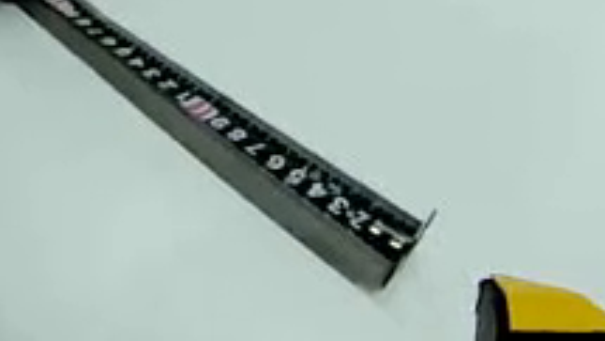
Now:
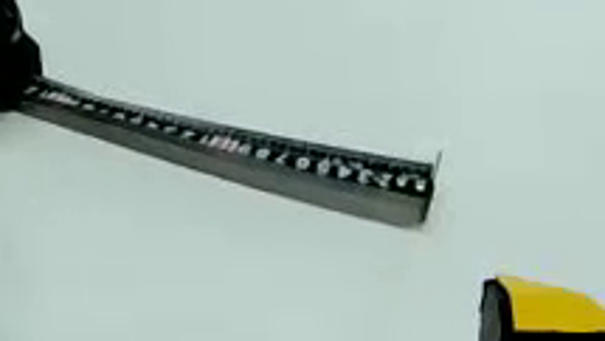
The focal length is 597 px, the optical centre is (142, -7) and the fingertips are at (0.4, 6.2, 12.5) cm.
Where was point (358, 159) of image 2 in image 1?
[341, 182]
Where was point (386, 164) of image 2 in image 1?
[369, 201]
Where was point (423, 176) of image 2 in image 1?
[404, 232]
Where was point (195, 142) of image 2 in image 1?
[173, 95]
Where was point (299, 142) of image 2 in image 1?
[284, 137]
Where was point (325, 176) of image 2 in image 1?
[293, 187]
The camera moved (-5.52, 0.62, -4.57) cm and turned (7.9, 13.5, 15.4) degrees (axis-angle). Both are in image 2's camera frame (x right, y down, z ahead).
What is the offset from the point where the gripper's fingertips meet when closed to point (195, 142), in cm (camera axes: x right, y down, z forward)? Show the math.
In image 1: (173, 95)
Lens distortion: small
With the camera's turn undone = (173, 95) rotated by (-7.9, -13.5, -15.4) degrees = (70, 190)
Parallax in x = 70 - 195 = -125 px
Pixels from centre = 70 - 142 = -72 px
Depth = (focal length * move right - pixels from centre * move ahead) / parallax = (597 * (-5.52) - (-72) * (-4.57)) / (-125) = (-3295.44 - 329.04) / (-125) = -3624.48 / (-125) = 29.0 cm
Right of the camera ~ 2.7 cm
Down from the camera ~ 7.4 cm
From the fingertips = (right, down, depth) - fingertips = (2.7, 7.4, 29.0) - (0.4, 6.2, 12.5) = (2.3, 1.2, 16.5) cm
Between the fingers? no
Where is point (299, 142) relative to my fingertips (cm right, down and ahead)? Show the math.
In image 1: (284, 137)
Lens distortion: small
With the camera's turn undone = (284, 137) rotated by (-7.9, -13.5, -15.4) degrees = (189, 195)
Parallax in x = 189 - 299 = -110 px
Pixels from centre = 189 - 142 = 47 px
Depth = (focal length * move right - pixels from centre * move ahead) / parallax = (597 * (-5.52) - 47 * (-4.57)) / (-110) = (-3295.44 - (-214.79)) / (-110) = -3080.65 / (-110) = 28.0 cm
Right of the camera ~ 7.7 cm
Down from the camera ~ 7.3 cm
From the fingertips = (right, down, depth) - fingertips = (7.7, 7.3, 28.0) - (0.4, 6.2, 12.5) = (7.3, 1.1, 15.5) cm
Between the fingers? no
